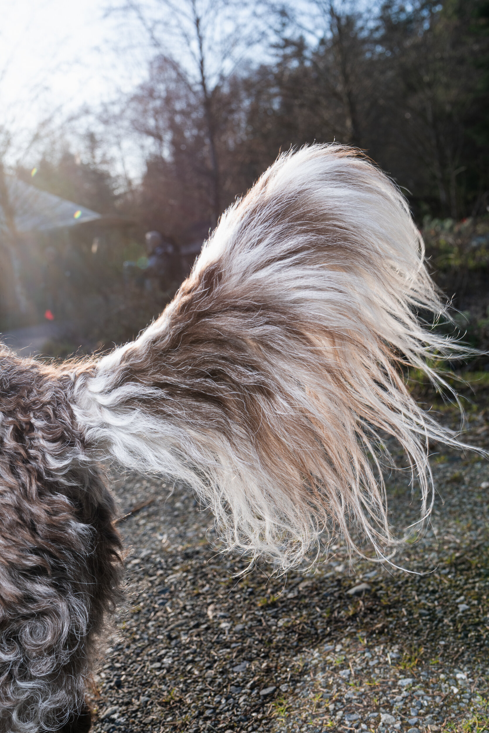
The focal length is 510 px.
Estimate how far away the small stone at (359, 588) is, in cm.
253.3
